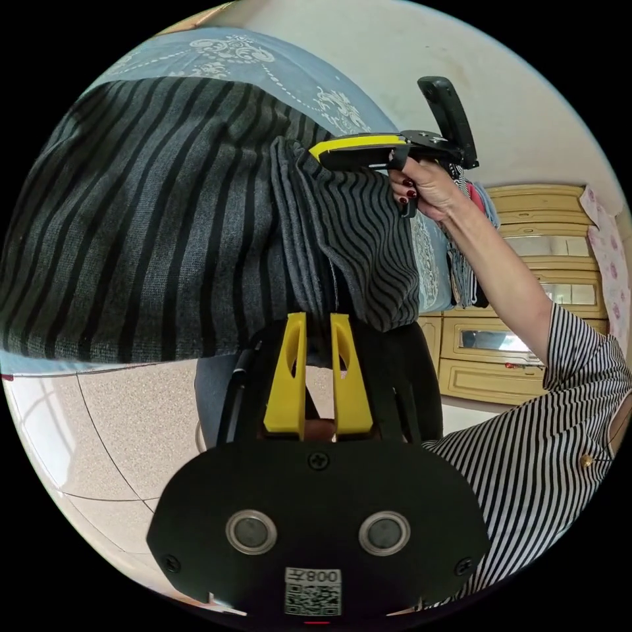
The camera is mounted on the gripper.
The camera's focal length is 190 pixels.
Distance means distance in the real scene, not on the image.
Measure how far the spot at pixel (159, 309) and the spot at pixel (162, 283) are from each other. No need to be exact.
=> I'd say 2 cm.
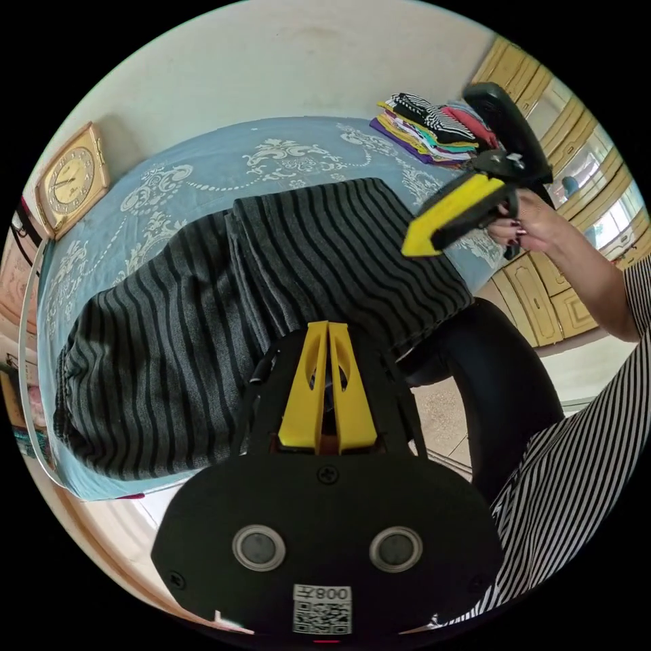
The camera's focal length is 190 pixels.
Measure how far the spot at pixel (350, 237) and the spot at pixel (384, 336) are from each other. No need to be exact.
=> I'd say 18 cm.
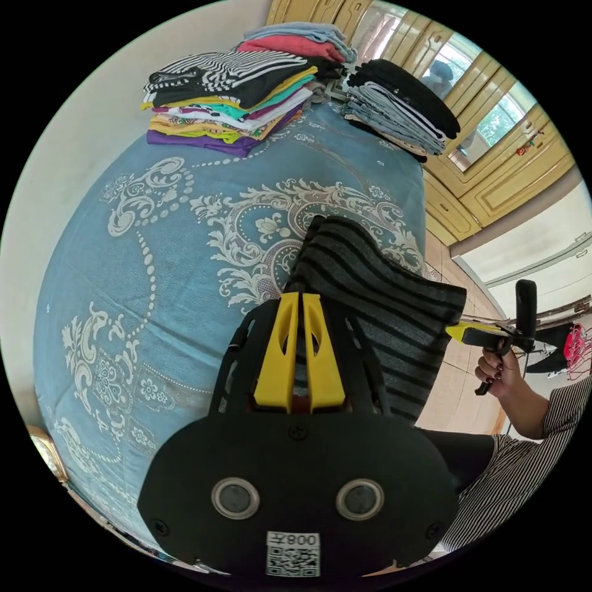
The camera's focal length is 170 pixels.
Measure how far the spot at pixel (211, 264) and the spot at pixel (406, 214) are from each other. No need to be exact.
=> I'd say 52 cm.
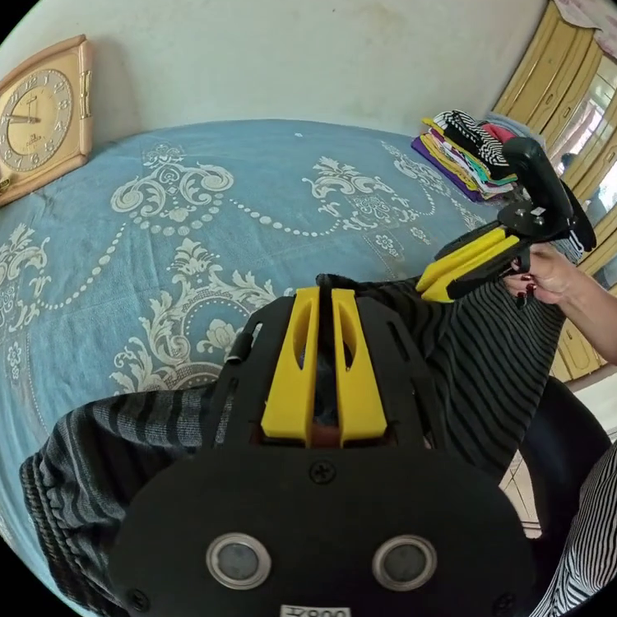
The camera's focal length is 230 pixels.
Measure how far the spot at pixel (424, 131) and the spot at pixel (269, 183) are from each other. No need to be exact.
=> I'd say 122 cm.
